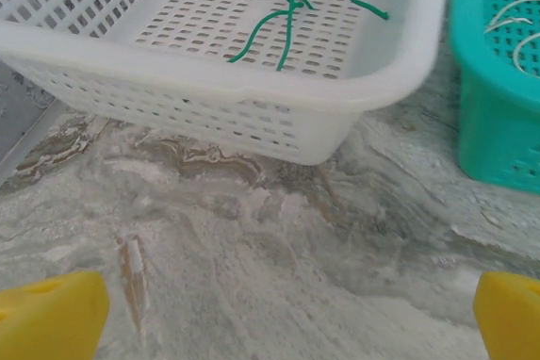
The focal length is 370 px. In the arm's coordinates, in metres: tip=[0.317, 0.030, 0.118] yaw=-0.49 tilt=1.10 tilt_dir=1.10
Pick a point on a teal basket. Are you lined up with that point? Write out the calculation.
Teal basket: pixel (519, 141)
Spot straight below the gripper: (295, 358)
Error right in the picture ≈ 0.103 m
Error up in the picture ≈ 0.077 m
Picture right, in the arm's axes = (cos(yaw), sin(yaw)) = (cos(-0.49), sin(-0.49)) = (0.882, -0.471)
Picture up, in the arm's axes = (-sin(yaw), cos(yaw)) = (0.471, 0.882)
Move = error right × picture right + error up × picture up = 0.103 × (0.882, -0.471) + 0.077 × (0.471, 0.882) = (0.127, 0.019) m
Goal = tip + move = (0.317, 0.030) + (0.127, 0.019) = (0.444, 0.049) m
Distance to move = √(0.127² + 0.019²) = 0.128 m
Lined up (within 0.02 m)? 0.128 ≥ 0.02, so no
